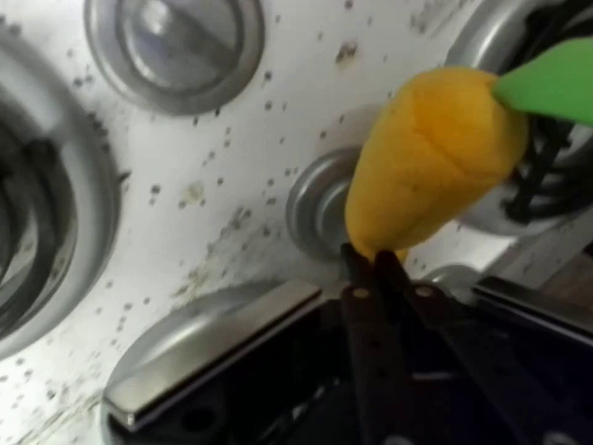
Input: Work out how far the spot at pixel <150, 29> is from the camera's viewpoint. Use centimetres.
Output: 14.3 centimetres
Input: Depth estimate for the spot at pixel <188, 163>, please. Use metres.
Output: 0.177 metres
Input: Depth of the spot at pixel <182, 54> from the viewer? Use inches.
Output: 5.9 inches
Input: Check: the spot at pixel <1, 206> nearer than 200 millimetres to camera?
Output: Yes
